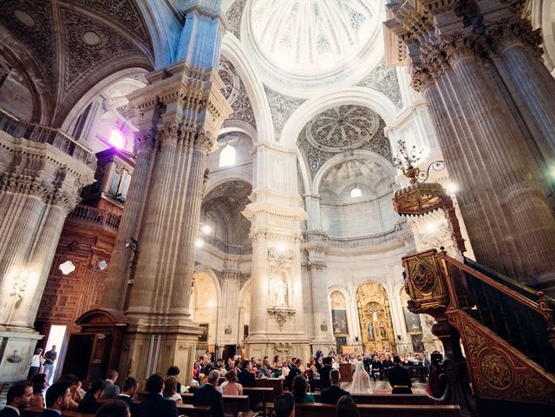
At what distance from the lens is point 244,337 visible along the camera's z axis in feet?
63.7

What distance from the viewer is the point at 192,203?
6863mm

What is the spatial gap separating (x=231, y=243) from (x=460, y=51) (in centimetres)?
1855

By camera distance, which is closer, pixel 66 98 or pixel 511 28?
pixel 511 28

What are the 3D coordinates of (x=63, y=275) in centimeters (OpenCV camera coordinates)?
(-817, 257, 1120)

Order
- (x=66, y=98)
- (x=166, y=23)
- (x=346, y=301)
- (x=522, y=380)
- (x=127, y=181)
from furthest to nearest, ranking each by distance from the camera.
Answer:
(x=346, y=301) > (x=127, y=181) > (x=66, y=98) > (x=166, y=23) > (x=522, y=380)

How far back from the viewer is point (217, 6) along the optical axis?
9.77 m

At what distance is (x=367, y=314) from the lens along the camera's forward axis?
18.9 meters

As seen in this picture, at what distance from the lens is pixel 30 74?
36.2ft

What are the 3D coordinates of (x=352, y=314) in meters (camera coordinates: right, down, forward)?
(4.82, 6.83, 18.83)

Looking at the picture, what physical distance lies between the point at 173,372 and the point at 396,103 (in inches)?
579

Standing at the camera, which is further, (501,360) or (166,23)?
(166,23)

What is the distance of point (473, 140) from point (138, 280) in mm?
6684

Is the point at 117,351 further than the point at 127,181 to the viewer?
No

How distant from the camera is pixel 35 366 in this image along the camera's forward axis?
8.41 m

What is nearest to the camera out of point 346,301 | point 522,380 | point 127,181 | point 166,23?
point 522,380

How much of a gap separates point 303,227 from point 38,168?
13465mm

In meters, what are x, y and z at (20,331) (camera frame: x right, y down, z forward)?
(-7.52, 3.59, 8.57)

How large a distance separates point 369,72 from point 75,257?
16.8 meters

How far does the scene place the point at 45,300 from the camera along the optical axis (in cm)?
1064

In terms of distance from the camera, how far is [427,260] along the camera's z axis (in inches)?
174

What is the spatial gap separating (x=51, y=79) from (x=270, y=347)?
13198mm

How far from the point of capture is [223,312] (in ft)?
63.3
